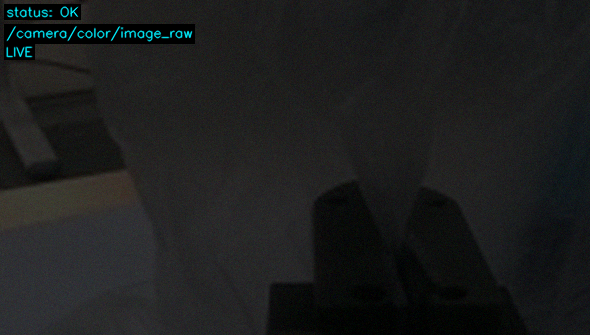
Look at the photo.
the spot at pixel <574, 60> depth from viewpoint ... 12cm.
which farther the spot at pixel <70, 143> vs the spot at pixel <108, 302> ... The spot at pixel <70, 143>.
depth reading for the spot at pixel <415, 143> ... 10cm.
